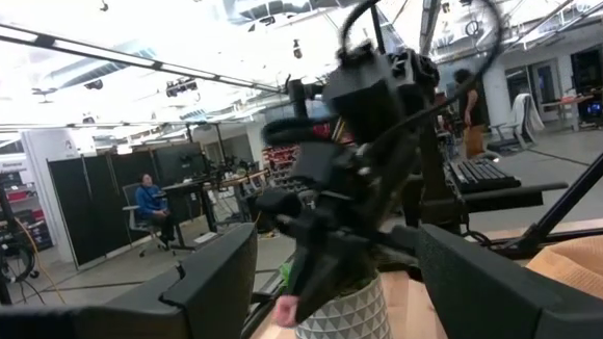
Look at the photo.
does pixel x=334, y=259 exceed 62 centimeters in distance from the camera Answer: No.
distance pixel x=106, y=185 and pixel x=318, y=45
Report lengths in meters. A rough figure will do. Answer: Straight line: 3.81 meters.
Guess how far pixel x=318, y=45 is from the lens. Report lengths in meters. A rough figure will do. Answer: It's 5.18 meters away.
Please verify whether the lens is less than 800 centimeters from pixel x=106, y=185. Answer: Yes.
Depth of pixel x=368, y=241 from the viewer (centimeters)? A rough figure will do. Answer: Its depth is about 27 centimeters.
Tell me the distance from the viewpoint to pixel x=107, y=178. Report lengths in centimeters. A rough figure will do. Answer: About 502 centimeters from the camera.
